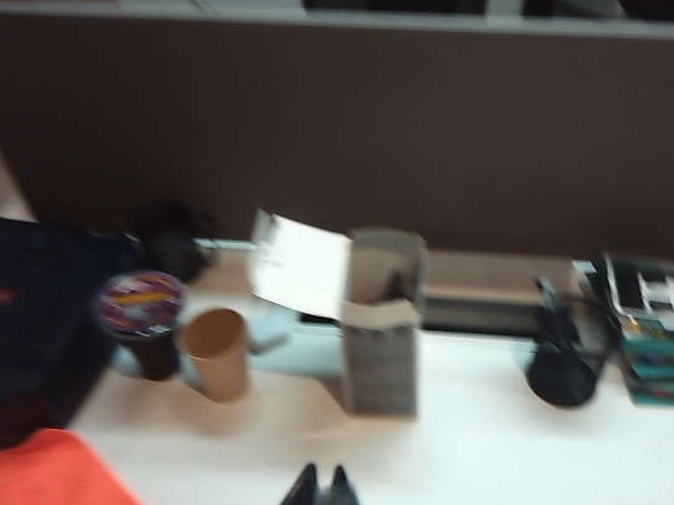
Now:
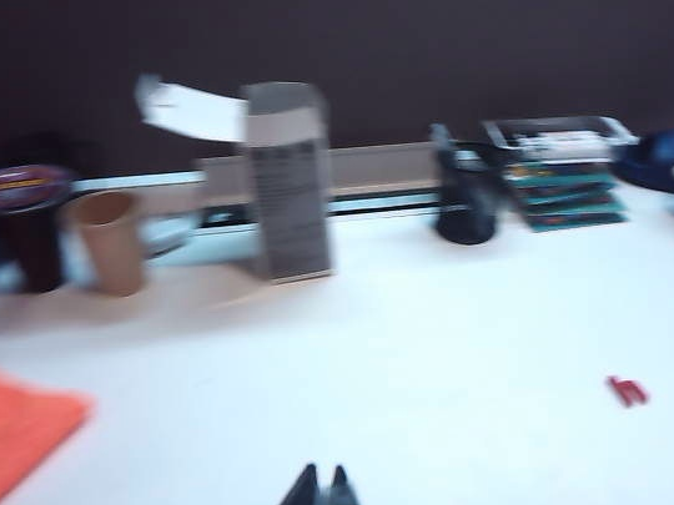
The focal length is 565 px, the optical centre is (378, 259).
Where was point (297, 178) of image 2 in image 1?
[391, 350]
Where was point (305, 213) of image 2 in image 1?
[394, 374]
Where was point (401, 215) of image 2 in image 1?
[497, 345]
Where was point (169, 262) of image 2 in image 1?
[268, 365]
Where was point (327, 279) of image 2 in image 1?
[410, 425]
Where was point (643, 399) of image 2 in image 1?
out of view
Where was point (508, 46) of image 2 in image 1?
[650, 182]
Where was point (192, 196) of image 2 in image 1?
hidden
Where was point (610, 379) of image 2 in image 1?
out of view
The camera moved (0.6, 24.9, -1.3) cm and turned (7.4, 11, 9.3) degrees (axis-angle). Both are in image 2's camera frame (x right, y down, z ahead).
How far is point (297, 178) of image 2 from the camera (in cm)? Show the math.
Same point in image 1: (391, 350)
Lens distortion: small
With the camera's turn undone = (391, 350) rotated by (-7.4, -11, -9.3) degrees = (302, 434)
Disparity in y = 434 − 178 = 256 px
Pixels from centre = 434 − 259 = 175 px
Depth = (focal length × move down − pixels from centre × move ahead) ÷ disparity = (565 × 24.9 − 175 × (-1.3)) ÷ 256 = (14068.5 − (-227.5)) ÷ 256 = 14296 ÷ 256 = 55.8 cm
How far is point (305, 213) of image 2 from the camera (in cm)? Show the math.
Same point in image 1: (394, 374)
Lens distortion: small
With the camera's turn undone = (394, 374) rotated by (-7.4, -11, -9.3) degrees = (309, 459)
Disparity in y = 459 − 213 = 246 px
Pixels from centre = 459 − 259 = 200 px
Depth = (focal length × move down − pixels from centre × move ahead) ÷ disparity = (565 × 24.9 − 200 × (-1.3)) ÷ 246 = (14068.5 − (-260)) ÷ 246 = 14328.5 ÷ 246 = 58.2 cm
